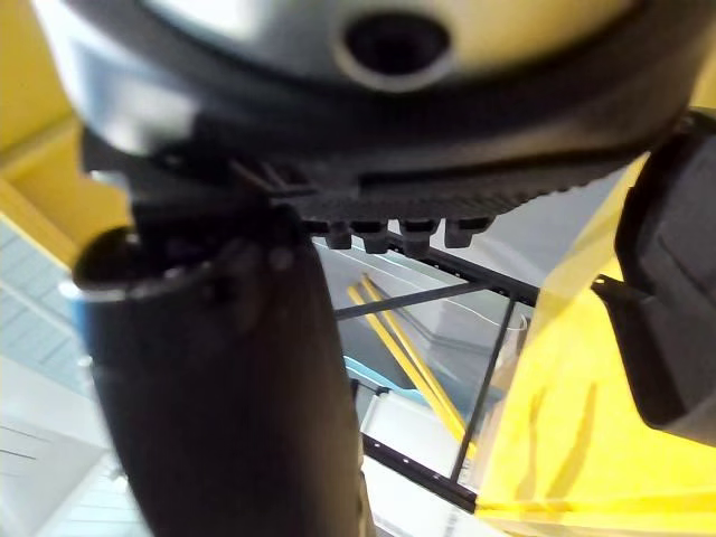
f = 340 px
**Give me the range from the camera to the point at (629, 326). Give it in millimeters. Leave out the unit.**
99

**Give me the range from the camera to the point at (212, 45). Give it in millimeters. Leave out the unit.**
42

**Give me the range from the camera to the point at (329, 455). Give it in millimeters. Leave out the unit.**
57

